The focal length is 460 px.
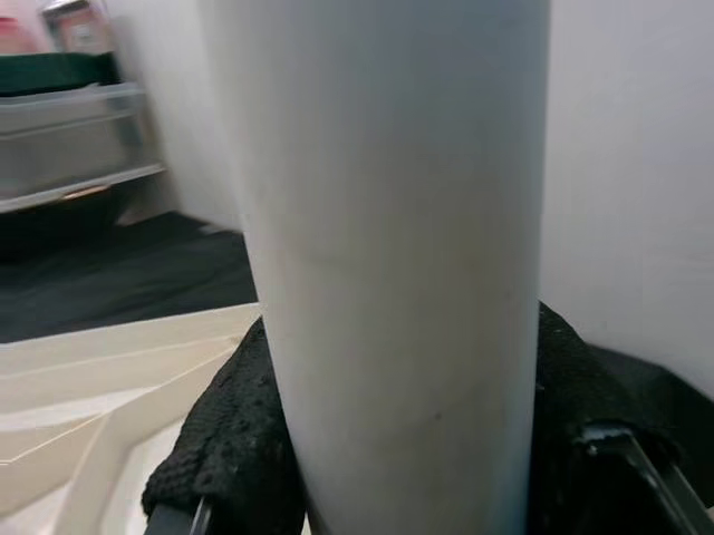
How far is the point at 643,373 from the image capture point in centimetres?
40.1

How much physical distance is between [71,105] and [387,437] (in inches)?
39.47

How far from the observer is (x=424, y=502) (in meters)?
0.06

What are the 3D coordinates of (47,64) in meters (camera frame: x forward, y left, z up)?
(0.852, 0.591, 0.382)

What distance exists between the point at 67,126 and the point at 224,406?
97.9 centimetres

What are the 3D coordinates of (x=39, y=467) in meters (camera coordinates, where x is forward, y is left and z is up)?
(0.263, 0.187, -0.117)

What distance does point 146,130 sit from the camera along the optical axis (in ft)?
3.05

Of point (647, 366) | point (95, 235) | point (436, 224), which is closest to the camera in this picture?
point (436, 224)

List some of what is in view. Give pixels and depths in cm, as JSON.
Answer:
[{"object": "pale blue-white round table leg", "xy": [389, 258], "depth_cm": 5.2}]

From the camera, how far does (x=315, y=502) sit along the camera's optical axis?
2.40 inches

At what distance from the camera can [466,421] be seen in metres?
0.05

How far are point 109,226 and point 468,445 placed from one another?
3.151 feet

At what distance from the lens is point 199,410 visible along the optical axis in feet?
0.21

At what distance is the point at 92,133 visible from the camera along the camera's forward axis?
86.7cm

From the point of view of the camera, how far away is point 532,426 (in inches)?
2.38

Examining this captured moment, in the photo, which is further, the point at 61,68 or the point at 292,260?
the point at 61,68

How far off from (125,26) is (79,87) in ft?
0.50

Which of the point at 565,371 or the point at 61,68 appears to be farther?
the point at 61,68
